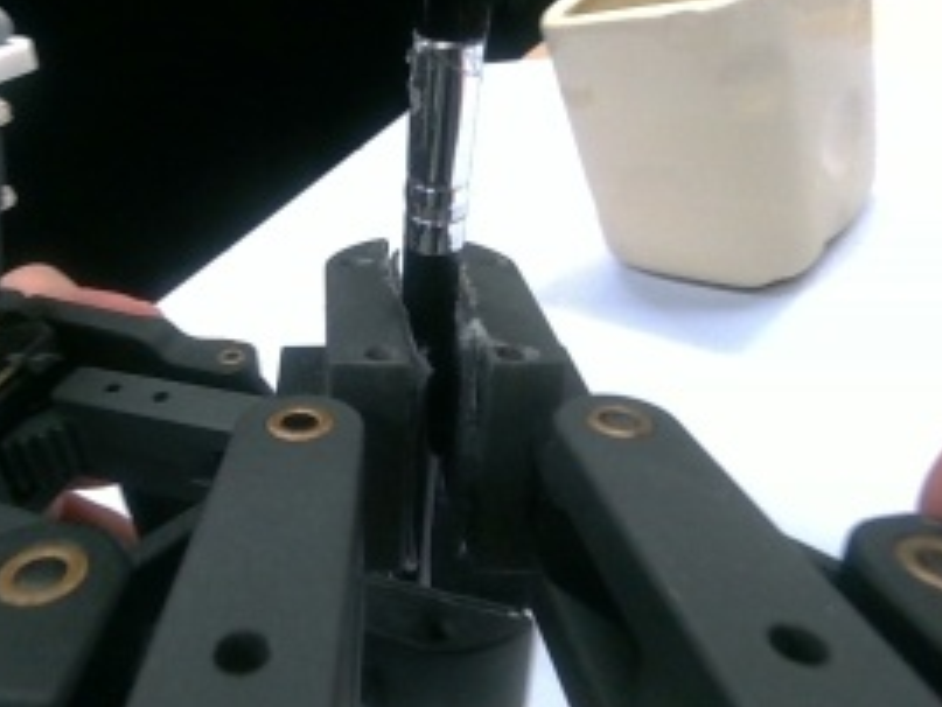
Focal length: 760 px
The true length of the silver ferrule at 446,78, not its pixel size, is one inch.
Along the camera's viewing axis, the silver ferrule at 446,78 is three inches out.
